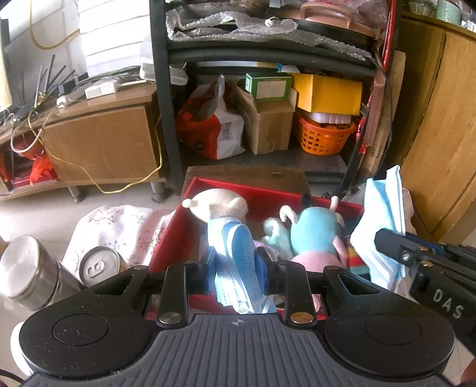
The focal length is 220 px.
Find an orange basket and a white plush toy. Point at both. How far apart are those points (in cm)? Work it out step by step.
Orange basket: pixel (326, 137), depth: about 67.7 cm
White plush toy: pixel (217, 205), depth: about 28.8 cm
Offset in the image plane: about 38.6 cm
Depth offset = 67.7 - 28.8 = 38.9 cm
Distance = sqrt(offset in the image plane^2 + depth offset^2) = sqrt(38.6^2 + 38.9^2) = 54.8 cm
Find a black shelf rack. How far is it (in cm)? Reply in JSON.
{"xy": [161, 98], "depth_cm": 47.1}
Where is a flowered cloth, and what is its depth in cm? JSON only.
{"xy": [119, 223], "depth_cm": 35.9}
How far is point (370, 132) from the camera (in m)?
0.51
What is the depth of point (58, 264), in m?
0.14
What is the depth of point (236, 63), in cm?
74.6
